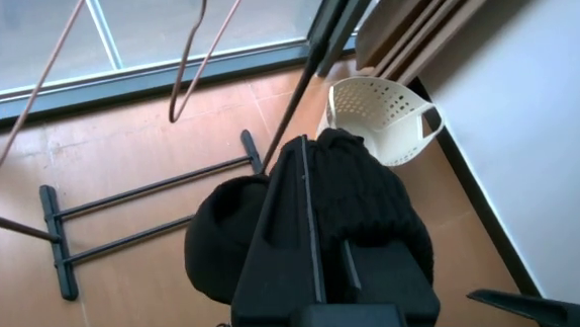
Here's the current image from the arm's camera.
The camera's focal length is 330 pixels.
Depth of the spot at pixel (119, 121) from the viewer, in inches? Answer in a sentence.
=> Relative to the camera, the spot at pixel (119, 121) sits at a depth of 52.4 inches.
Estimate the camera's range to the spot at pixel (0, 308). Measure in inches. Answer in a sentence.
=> The camera sees the spot at pixel (0, 308) at a depth of 39.9 inches.
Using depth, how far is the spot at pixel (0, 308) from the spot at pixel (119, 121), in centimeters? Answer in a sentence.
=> The distance from the spot at pixel (0, 308) to the spot at pixel (119, 121) is 71.8 centimeters.
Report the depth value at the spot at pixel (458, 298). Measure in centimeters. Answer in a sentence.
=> The range from the camera to the spot at pixel (458, 298) is 139.2 centimeters.
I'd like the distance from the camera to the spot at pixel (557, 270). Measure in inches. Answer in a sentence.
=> The spot at pixel (557, 270) sits 52.2 inches from the camera.
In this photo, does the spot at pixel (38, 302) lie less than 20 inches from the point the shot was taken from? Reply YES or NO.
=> NO.
